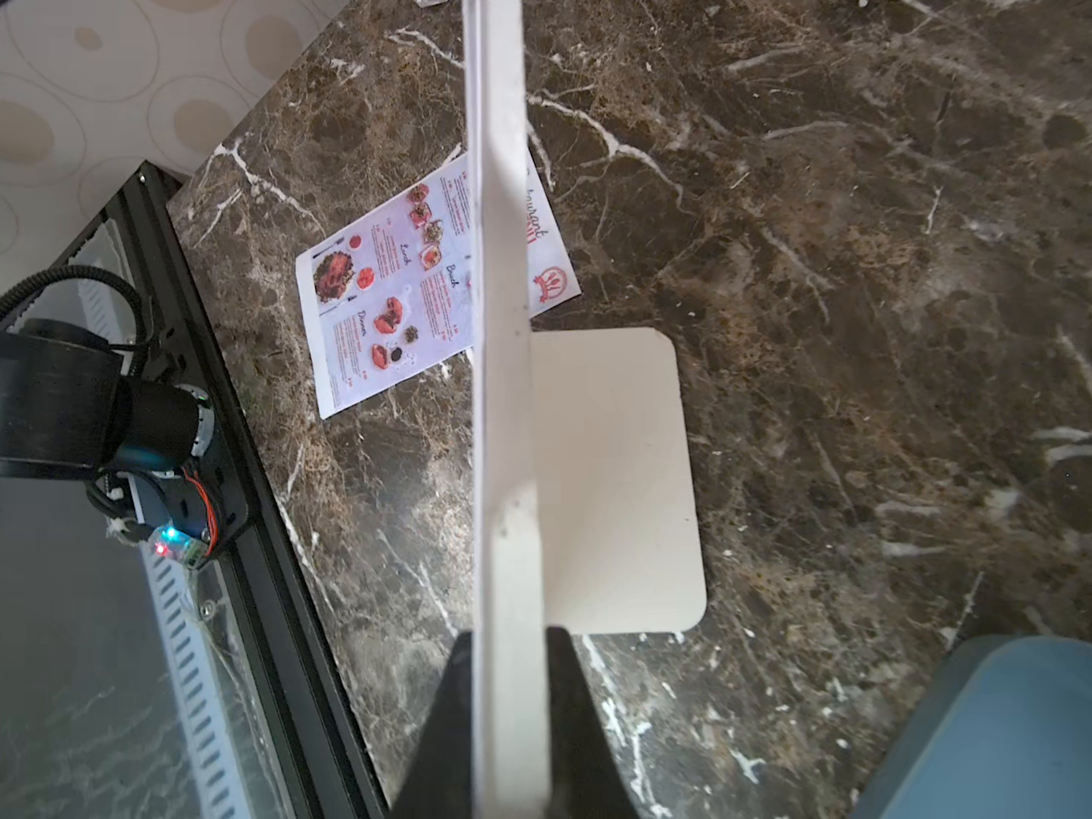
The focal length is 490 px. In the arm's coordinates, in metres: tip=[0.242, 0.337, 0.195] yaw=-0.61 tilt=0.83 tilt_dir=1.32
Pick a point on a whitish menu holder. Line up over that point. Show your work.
Whitish menu holder: pixel (633, 525)
Spot straight below the gripper: (636, 585)
Gap right in the image ~ 0.001 m
Gap up in the image ~ 0.028 m
Image right, in the arm's axes = (cos(yaw), sin(yaw)) = (cos(-0.61), sin(-0.61)) = (0.820, -0.573)
Image up, in the arm's axes = (-sin(yaw), cos(yaw)) = (0.573, 0.820)
Move = gap right * image right + gap up * image up = 0.001 * (0.820, -0.573) + 0.028 * (0.573, 0.820) = (0.017, 0.022) m
Goal = tip + move = (0.242, 0.337) + (0.017, 0.022) = (0.259, 0.359) m
Distance to move = sqrt(0.017**2 + 0.022**2) = 0.028 m
Lined up before moving (within 0.02 m)? 0.028 >= 0.02, so no
